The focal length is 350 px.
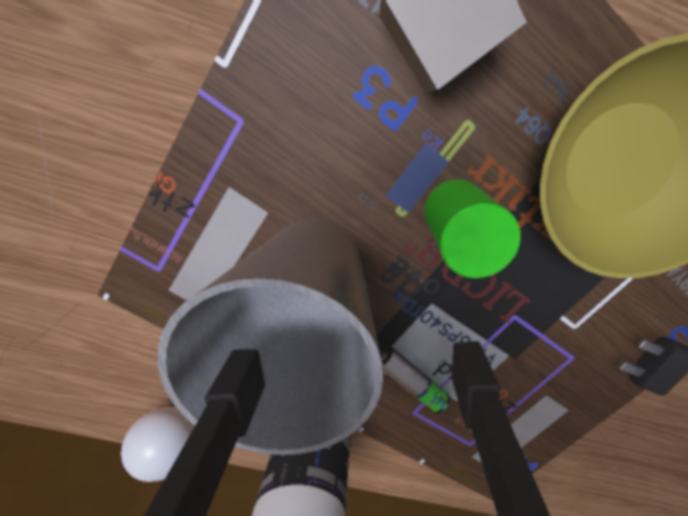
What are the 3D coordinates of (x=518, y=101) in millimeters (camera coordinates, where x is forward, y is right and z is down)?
(194, 101, -90)

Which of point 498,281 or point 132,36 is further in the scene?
point 498,281

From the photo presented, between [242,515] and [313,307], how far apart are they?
1.420 ft

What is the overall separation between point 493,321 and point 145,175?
25.4 centimetres

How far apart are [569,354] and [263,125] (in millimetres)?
275

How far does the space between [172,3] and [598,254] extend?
277 mm

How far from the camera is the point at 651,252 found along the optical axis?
0.197 metres

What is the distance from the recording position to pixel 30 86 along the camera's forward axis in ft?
0.712

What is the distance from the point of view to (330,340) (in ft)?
0.689

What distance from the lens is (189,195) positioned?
0.767 feet

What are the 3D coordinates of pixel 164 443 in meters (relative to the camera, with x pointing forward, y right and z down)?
(0.269, -0.127, 0.134)

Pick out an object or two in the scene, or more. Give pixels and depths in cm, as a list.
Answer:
- ball [155,443]: 26.7 cm
- cylinder [470,230]: 16.4 cm
- bottle [306,483]: 20.6 cm
- cup [287,337]: 21.6 cm
- block [447,33]: 14.8 cm
- bowl [664,155]: 19.4 cm

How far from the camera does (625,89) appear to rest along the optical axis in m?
0.177

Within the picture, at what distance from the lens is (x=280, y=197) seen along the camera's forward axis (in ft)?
0.751

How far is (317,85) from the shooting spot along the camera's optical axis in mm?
201

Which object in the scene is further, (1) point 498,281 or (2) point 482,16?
(1) point 498,281

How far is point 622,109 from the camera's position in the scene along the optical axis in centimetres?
18.7
